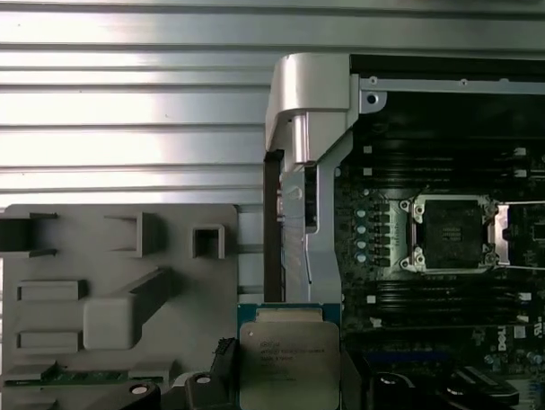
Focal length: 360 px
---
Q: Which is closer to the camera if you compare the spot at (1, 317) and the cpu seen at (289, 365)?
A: the cpu seen at (289, 365)
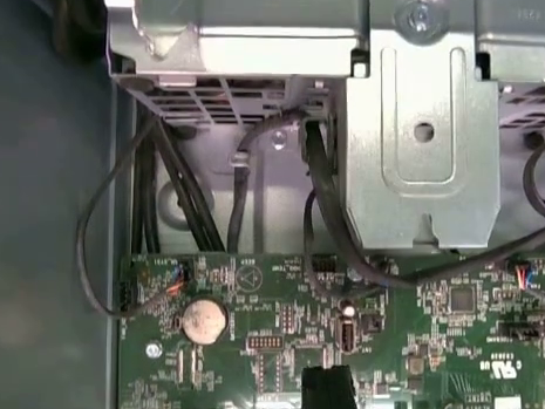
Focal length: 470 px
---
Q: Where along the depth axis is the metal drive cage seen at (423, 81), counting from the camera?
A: 14.1 cm
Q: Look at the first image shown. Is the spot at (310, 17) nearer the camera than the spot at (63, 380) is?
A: no
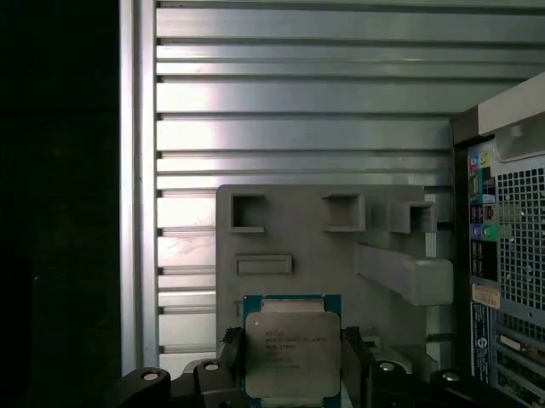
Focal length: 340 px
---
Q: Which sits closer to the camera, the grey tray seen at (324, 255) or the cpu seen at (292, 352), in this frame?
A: the cpu
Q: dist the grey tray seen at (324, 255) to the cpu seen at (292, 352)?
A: 20.3 cm
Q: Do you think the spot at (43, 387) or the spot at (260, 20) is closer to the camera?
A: the spot at (260, 20)
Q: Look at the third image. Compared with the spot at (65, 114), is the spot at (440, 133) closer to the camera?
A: yes
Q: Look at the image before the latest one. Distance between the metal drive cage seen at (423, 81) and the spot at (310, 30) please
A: 3.9 cm
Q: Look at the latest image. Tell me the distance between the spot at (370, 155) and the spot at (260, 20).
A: 18.6 cm
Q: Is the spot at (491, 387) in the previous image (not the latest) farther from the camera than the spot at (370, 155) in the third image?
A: no
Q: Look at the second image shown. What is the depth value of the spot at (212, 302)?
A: 21.6 cm
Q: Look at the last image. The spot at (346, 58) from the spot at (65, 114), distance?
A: 110.7 cm
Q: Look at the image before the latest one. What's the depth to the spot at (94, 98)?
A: 19.5 cm
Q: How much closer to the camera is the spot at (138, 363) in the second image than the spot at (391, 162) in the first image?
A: 11.9 cm
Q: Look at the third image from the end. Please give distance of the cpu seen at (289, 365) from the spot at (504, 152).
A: 31.5 cm
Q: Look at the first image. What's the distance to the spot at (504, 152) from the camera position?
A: 34.4 cm
